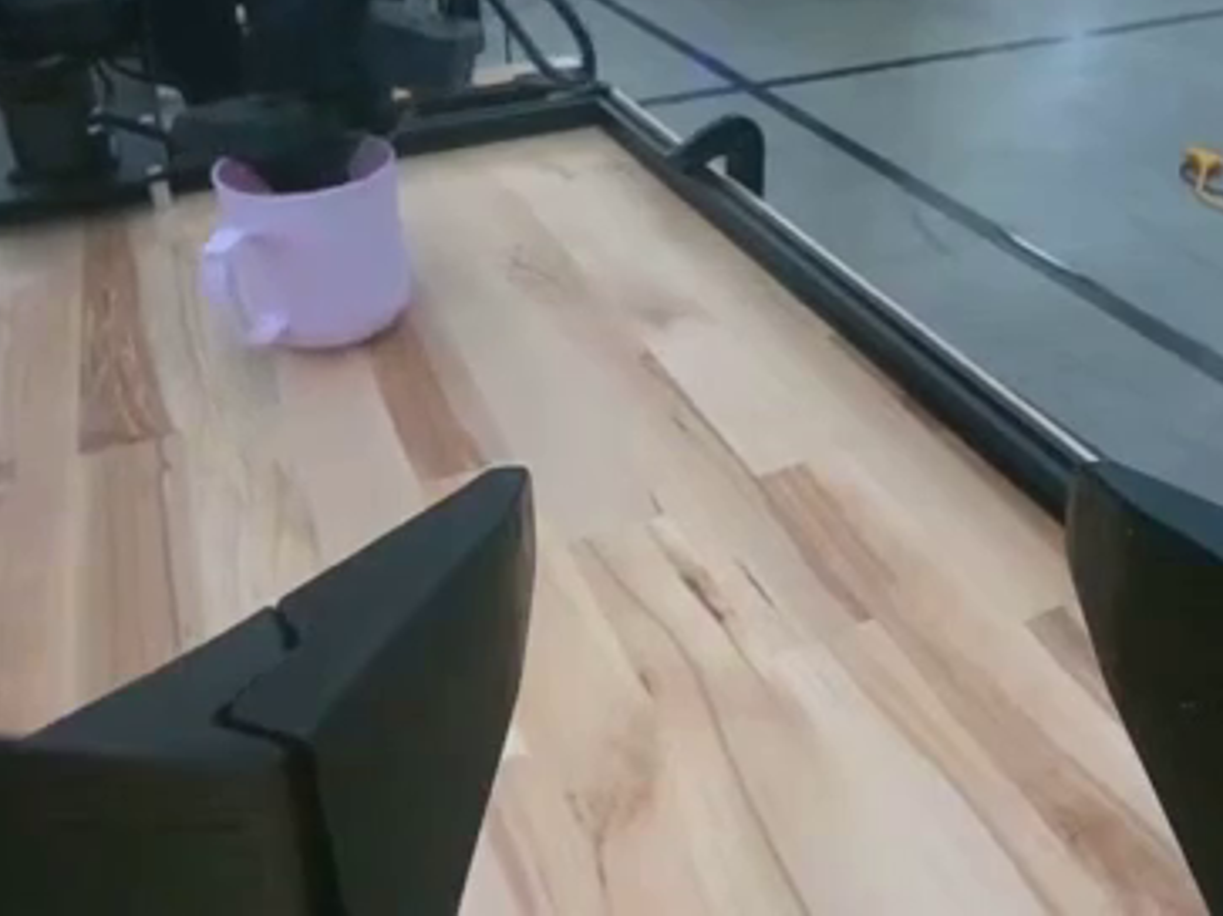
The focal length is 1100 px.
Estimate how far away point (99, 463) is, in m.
0.478
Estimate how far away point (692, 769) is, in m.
0.343
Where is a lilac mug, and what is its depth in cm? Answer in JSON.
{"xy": [308, 257], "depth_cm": 53.1}
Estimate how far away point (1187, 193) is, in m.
2.822
